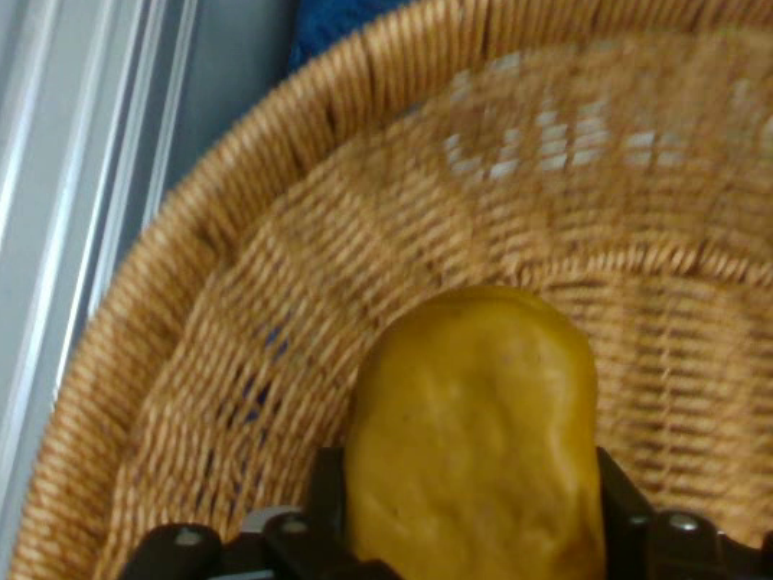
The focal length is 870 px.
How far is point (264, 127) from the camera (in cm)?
19.4
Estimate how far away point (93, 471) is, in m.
0.19
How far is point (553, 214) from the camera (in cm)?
23.5
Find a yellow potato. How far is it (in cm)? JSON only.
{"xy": [478, 453], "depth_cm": 15.0}
